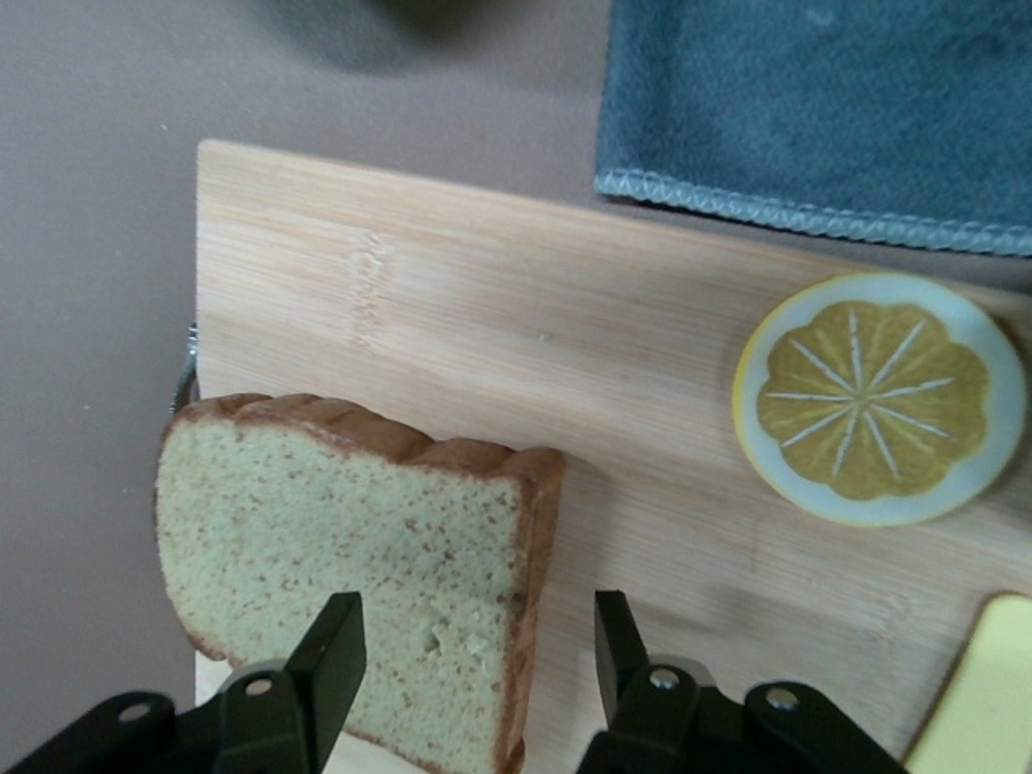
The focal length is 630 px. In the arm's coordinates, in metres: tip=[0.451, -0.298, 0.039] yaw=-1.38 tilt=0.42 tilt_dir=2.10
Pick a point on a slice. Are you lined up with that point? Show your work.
Slice: pixel (339, 550)
Spot straight below the gripper: (498, 591)
Error right in the picture ≈ -0.055 m
Error up in the picture ≈ 0.002 m
Picture right, in the arm's axes = (cos(yaw), sin(yaw)) = (cos(-1.38), sin(-1.38)) = (0.190, -0.982)
Picture up, in the arm's axes = (-sin(yaw), cos(yaw)) = (0.982, 0.190)
Move = error right × picture right + error up × picture up = -0.055 × (0.190, -0.982) + 0.002 × (0.982, 0.190) = (-0.008, 0.054) m
Goal = tip + move = (0.451, -0.298) + (-0.008, 0.054) = (0.443, -0.244) m
Distance to move = √((-0.008)² + 0.054²) = 0.055 m
Lined up (within 0.02 m)? 0.055 ≥ 0.02, so no
